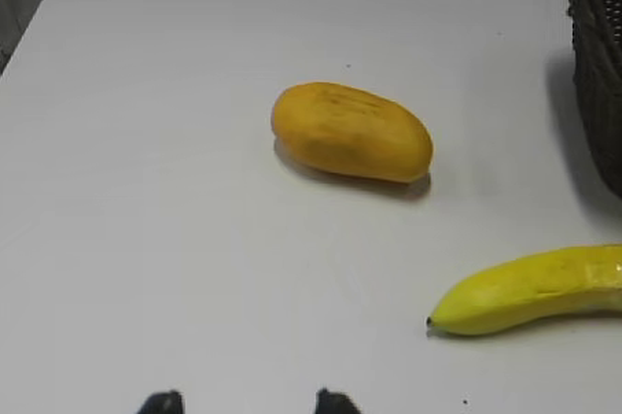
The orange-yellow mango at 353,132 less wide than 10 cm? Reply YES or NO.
YES

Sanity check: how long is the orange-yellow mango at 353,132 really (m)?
0.103 m

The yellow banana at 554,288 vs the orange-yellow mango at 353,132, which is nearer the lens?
the yellow banana

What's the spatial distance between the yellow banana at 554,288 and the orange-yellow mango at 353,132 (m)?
0.145 m

